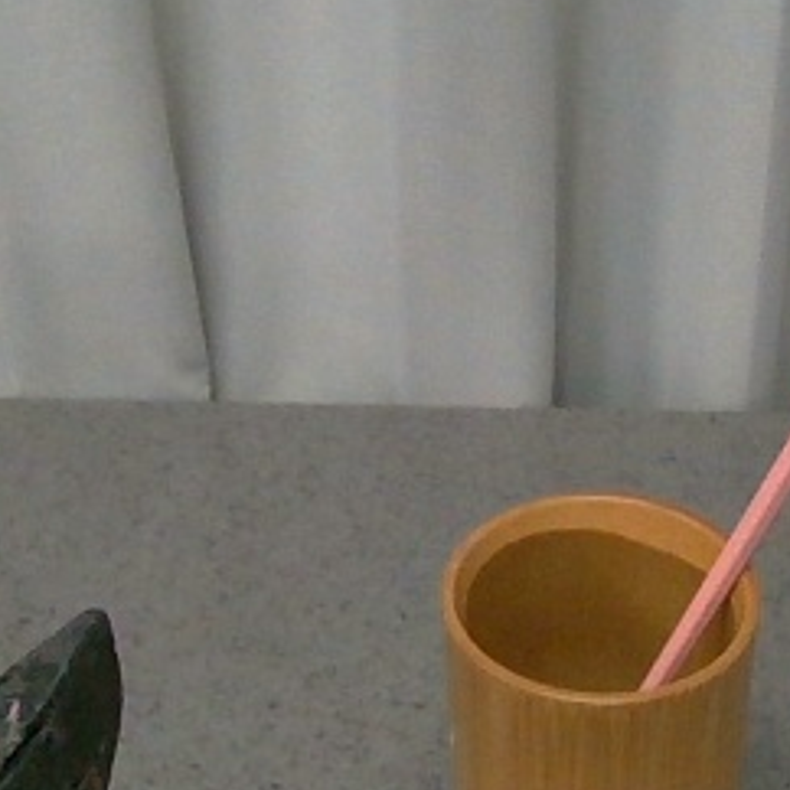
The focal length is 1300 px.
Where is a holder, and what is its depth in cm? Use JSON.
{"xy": [602, 755], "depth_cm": 31.5}
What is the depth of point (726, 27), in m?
0.565
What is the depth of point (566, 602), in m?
0.383
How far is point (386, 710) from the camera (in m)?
0.474
